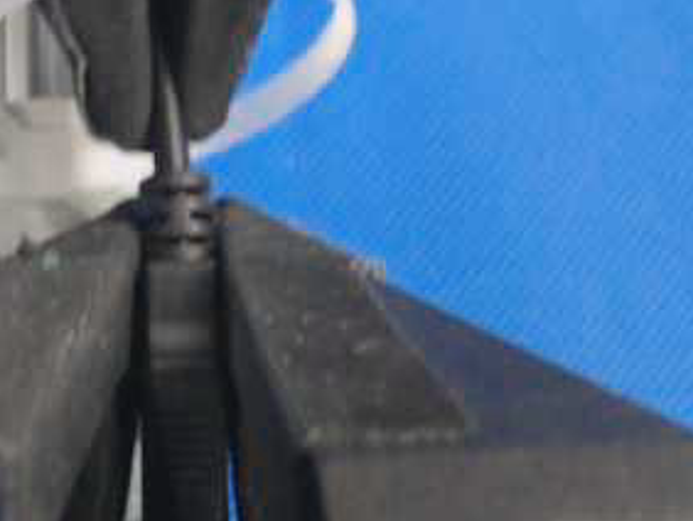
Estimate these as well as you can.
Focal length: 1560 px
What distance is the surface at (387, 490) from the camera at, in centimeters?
7.3 cm

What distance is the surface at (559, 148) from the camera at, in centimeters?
23.6 cm

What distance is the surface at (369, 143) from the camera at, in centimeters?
23.2 cm

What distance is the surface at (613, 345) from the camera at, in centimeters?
22.6 cm

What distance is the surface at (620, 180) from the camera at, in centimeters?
23.5 cm

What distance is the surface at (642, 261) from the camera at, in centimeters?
23.1 cm

